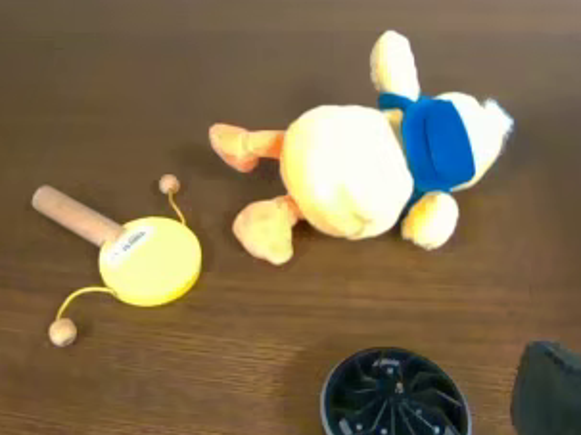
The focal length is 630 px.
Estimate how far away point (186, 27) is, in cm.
51.0
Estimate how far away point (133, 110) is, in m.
0.42
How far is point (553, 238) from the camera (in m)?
0.30
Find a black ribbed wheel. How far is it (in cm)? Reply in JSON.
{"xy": [395, 412], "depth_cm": 21.8}
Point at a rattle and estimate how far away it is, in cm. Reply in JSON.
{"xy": [152, 246], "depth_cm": 30.8}
